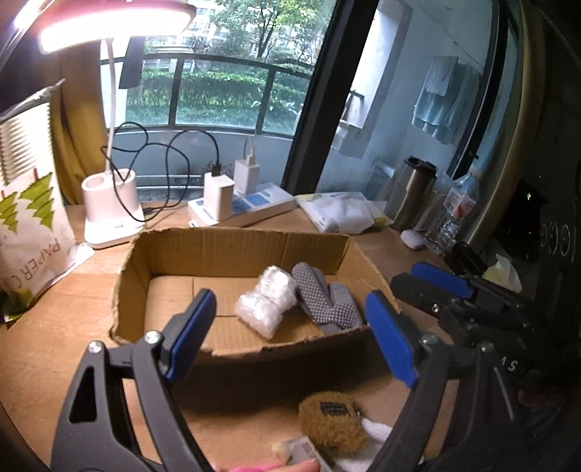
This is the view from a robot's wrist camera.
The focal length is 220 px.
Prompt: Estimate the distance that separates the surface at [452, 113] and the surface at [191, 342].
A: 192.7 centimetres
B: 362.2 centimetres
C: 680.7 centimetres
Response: A

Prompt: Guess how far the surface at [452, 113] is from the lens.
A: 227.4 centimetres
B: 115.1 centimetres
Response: B

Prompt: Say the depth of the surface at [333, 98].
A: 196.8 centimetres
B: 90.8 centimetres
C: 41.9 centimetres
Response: C

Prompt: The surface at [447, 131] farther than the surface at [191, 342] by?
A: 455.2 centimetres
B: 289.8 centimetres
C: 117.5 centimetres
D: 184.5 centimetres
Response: C

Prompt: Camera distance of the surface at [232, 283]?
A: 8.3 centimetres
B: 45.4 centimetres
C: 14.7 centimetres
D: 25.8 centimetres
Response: D

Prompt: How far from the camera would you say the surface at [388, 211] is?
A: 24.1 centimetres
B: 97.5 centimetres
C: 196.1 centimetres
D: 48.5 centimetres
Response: D

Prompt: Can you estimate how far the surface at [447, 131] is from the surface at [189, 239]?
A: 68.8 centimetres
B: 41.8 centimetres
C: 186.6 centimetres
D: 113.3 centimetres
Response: C

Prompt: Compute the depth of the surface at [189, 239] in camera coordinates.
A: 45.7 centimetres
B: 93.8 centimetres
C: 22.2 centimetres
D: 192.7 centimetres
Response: C

